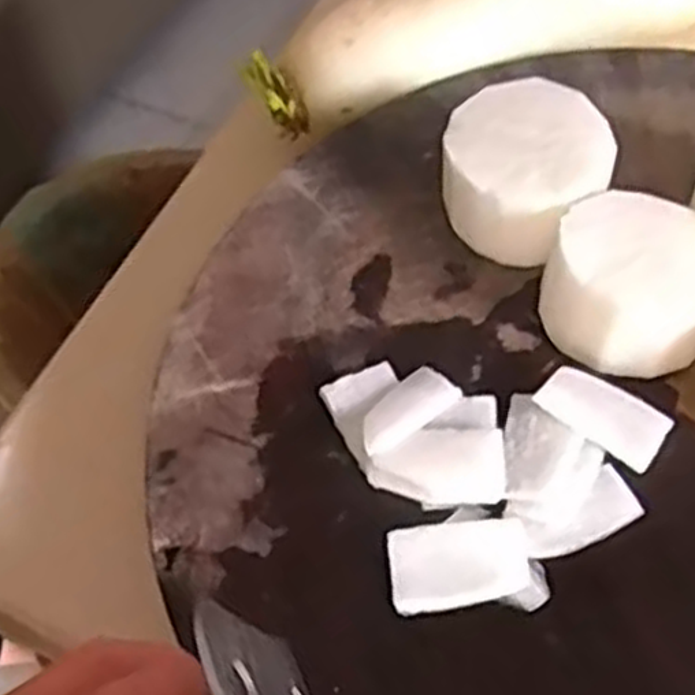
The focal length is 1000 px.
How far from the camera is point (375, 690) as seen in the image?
0.25 metres

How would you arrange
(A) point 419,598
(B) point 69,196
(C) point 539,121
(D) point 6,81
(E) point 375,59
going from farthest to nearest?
(D) point 6,81 → (B) point 69,196 → (E) point 375,59 → (C) point 539,121 → (A) point 419,598

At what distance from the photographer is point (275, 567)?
0.27m

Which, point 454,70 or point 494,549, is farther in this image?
point 454,70

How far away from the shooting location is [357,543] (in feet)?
0.91

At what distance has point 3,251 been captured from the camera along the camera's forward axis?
0.71 m

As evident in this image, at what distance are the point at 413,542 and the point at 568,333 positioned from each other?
0.08m

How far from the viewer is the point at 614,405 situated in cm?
29.2

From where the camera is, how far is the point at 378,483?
284mm

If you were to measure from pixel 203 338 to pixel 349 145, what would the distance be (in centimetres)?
9.7

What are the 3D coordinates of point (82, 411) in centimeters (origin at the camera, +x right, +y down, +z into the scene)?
(-9.4, 2.3, 35.4)

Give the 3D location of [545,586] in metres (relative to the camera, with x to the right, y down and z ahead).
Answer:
(0.053, 0.064, 0.265)

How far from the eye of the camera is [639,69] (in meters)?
0.37

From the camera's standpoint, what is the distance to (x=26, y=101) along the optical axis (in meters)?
0.96

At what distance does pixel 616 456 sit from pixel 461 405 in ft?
0.15

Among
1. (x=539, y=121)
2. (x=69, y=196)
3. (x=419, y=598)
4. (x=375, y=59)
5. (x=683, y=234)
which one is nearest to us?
(x=419, y=598)

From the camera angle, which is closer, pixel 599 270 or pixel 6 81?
pixel 599 270

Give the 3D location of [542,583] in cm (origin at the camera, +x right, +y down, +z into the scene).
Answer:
(5.2, 6.3, 26.5)

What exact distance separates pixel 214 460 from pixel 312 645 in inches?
2.55

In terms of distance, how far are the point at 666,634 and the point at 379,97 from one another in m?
0.23

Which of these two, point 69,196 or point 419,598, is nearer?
point 419,598

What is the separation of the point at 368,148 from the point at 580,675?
0.20 meters

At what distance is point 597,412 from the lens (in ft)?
0.95
